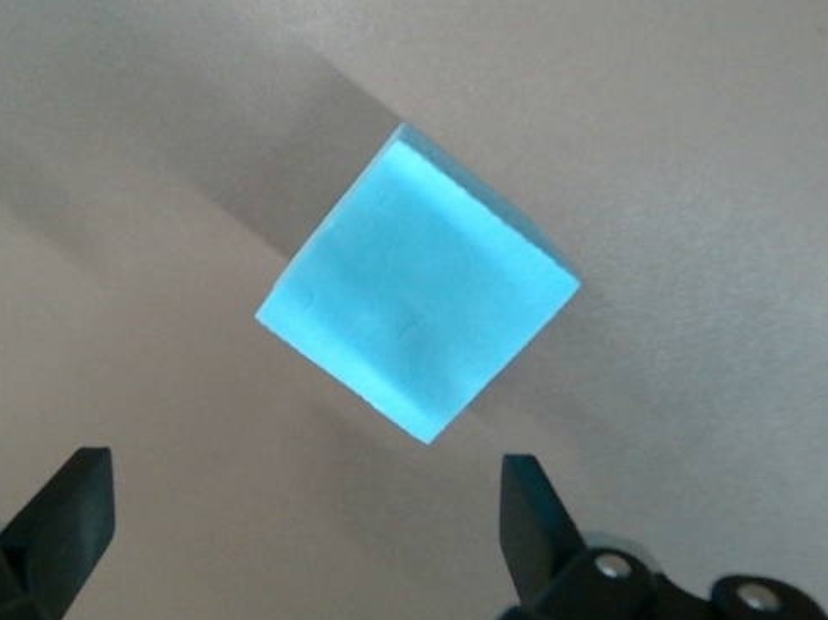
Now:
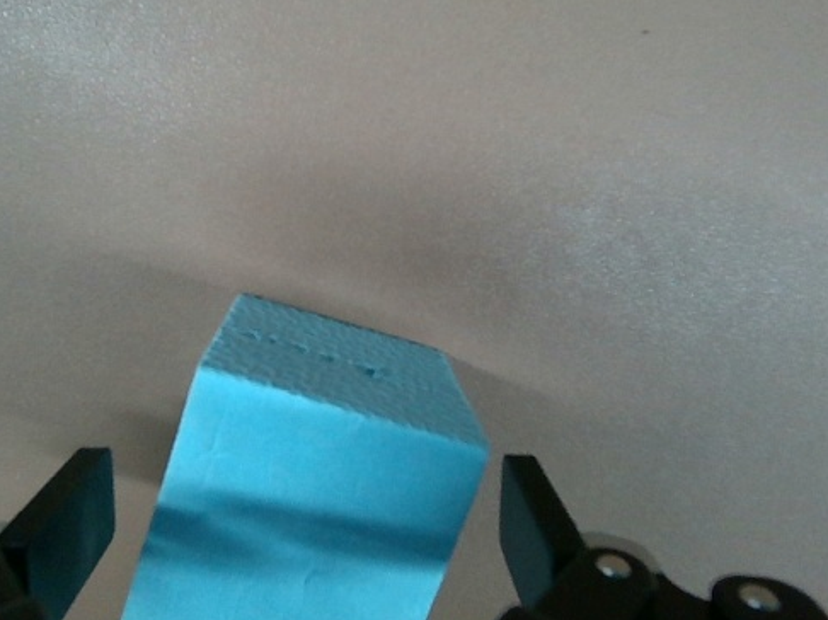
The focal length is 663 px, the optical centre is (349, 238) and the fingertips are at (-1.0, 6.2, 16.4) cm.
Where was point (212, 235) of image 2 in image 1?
[401, 64]
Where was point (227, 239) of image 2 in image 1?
[415, 72]
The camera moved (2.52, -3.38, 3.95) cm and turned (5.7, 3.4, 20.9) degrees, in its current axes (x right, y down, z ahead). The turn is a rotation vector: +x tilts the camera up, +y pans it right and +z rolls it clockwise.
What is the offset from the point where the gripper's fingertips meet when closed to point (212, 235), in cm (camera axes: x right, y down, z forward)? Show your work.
Same point in image 1: (401, 64)
Lens distortion: small
With the camera's turn undone = (401, 64) rotated by (-5.7, -3.4, -20.9) degrees = (309, 132)
Disparity in y = 132 - 235 = -103 px
Pixels from centre = 132 - 238 = -106 px
Depth = (focal length × move down - pixels from centre × move ahead) / disparity = (663 × (-3.38) - (-106) × 3.95) / (-103) = (-2240.94 - (-418.7)) / (-103) = -1822.24 / (-103) = 17.7 cm
Right of the camera = (x - centre x) × depth / focal length = (212 - 349) × 17.7 / 663 = -3.7 cm
Down from the camera = (y - centre y) × depth / focal length = (235 - 238) × 17.7 / 663 = -0.1 cm
Offset = (right, down, depth) - fingertips = (-3.7, -0.1, 17.7) - (-1.0, 6.2, 16.4) = (-2.7, -6.3, 1.3) cm
Would the fingertips close on that exact spot? no
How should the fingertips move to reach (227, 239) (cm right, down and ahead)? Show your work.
Same point in image 1: (415, 72)
Lens distortion: small
With the camera's turn undone = (415, 72) rotated by (-5.7, -3.4, -20.9) degrees = (325, 134)
Disparity in y = 134 - 239 = -105 px
Pixels from centre = 134 - 238 = -104 px
Depth = (focal length × move down - pixels from centre × move ahead) / disparity = (663 × (-3.38) - (-104) × 3.95) / (-105) = (-2240.94 - (-410.8)) / (-105) = -1830.14 / (-105) = 17.4 cm
Right of the camera = (x - centre x) × depth / focal length = (227 - 349) × 17.4 / 663 = -3.2 cm
Down from the camera = (y - centre y) × depth / focal length = (239 - 238) × 17.4 / 663 = 0.0 cm
Offset = (right, down, depth) - fingertips = (-3.2, 0.0, 17.4) - (-1.0, 6.2, 16.4) = (-2.2, -6.2, 1.0) cm
Would the fingertips close on that exact spot? no
